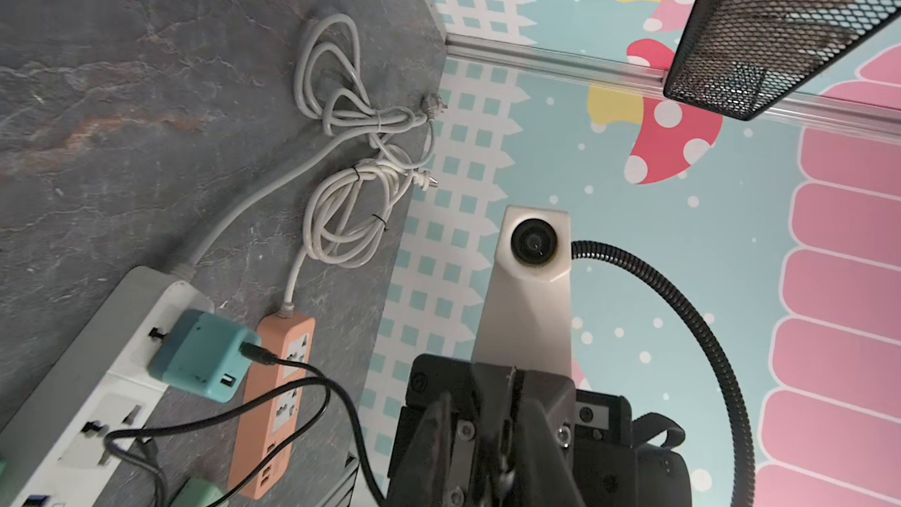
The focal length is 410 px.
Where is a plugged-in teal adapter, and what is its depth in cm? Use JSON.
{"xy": [197, 363], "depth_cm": 24.4}
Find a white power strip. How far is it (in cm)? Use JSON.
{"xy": [98, 391], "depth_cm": 22.0}
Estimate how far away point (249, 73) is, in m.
0.315
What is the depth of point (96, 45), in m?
0.213
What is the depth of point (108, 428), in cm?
23.2
